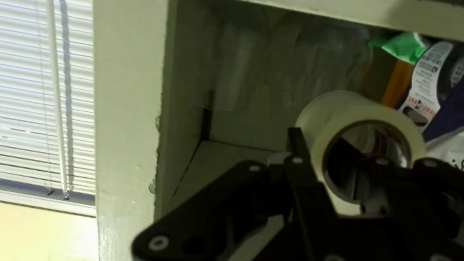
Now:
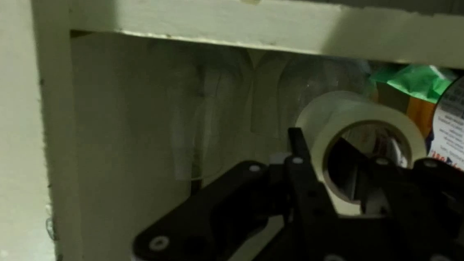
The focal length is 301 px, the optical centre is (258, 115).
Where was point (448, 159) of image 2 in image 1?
[419, 101]
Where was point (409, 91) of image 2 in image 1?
[397, 55]
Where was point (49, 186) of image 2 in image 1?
[161, 93]
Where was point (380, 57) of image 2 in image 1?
[384, 24]
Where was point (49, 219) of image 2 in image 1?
[158, 116]
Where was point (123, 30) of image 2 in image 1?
out of view
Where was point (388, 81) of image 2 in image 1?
[382, 46]
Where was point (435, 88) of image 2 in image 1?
[416, 53]
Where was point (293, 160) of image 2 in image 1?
on the gripper
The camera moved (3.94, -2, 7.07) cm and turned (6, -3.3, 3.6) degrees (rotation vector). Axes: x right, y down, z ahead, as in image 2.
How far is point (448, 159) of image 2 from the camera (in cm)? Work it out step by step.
In image 1: (419, 101)
Lens distortion: small
With the camera's turn undone = (419, 101) rotated by (-6, 3.3, -3.6) degrees = (442, 122)
Disparity in y = 122 - 159 = -37 px
Pixels from centre = 122 - 115 = 7 px
Depth = (focal length · move down - pixels from centre · move ahead) / disparity = (301 · (-2) - 7 · 7.07) / (-37) = (-602 - 49.49) / (-37) = -651.49 / (-37) = 17.6 cm
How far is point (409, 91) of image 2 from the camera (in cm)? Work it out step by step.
In image 1: (397, 55)
Lens distortion: small
With the camera's turn undone = (397, 55) rotated by (-6, 3.3, -3.6) degrees = (413, 77)
Disparity in y = 77 - 91 = -14 px
Pixels from centre = 77 - 115 = -38 px
Depth = (focal length · move down - pixels from centre · move ahead) / disparity = (301 · (-2) - (-38) · 7.07) / (-14) = (-602 - (-268.66)) / (-14) = -333.34 / (-14) = 23.8 cm
